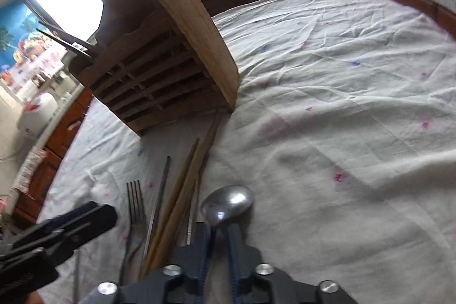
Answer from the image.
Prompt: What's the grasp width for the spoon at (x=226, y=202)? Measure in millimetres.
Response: 33 millimetres

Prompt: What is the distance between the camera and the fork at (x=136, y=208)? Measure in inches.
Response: 7 inches

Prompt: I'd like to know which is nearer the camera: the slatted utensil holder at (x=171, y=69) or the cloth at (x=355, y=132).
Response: The cloth

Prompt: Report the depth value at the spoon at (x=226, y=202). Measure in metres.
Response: 0.13 metres

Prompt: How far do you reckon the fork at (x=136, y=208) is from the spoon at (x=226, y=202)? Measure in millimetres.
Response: 87 millimetres

